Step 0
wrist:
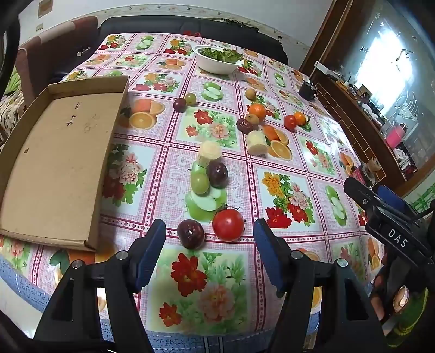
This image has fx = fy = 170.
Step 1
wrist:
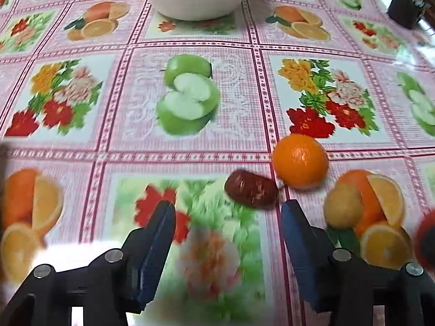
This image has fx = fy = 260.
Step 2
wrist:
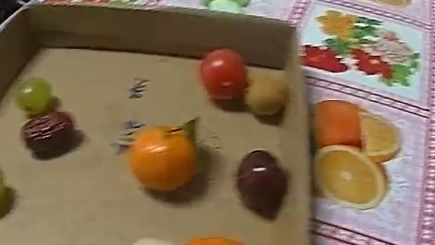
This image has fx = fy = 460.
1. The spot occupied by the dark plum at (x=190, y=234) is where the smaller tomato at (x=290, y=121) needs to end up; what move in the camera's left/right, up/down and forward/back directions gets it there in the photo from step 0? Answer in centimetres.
19.3 centimetres left / 17.4 centimetres down / 17.8 centimetres back
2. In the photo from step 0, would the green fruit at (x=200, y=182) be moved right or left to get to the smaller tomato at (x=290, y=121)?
right
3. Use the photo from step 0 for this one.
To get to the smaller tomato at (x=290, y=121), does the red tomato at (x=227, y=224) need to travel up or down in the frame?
up
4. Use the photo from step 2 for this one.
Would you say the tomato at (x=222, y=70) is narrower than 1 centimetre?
no
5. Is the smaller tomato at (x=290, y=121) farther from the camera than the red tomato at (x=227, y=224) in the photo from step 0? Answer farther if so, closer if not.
farther
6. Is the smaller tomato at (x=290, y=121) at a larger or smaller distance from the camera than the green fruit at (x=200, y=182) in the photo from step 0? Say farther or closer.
farther
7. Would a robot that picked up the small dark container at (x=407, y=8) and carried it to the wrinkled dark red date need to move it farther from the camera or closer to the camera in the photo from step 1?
closer
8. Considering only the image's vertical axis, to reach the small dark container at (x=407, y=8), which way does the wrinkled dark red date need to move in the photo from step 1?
up
